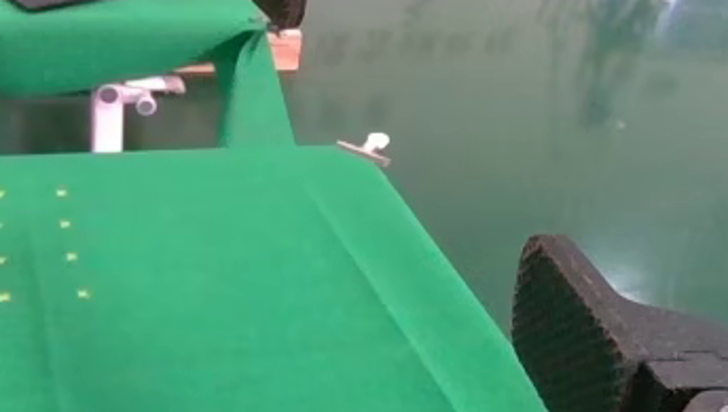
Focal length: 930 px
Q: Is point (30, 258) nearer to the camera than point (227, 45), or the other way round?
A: point (30, 258)
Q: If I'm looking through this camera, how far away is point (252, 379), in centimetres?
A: around 74.6 cm
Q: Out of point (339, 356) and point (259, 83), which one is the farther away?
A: point (259, 83)
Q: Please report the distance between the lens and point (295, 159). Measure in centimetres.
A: around 104.5 cm
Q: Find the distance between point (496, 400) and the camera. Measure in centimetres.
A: around 76.1 cm
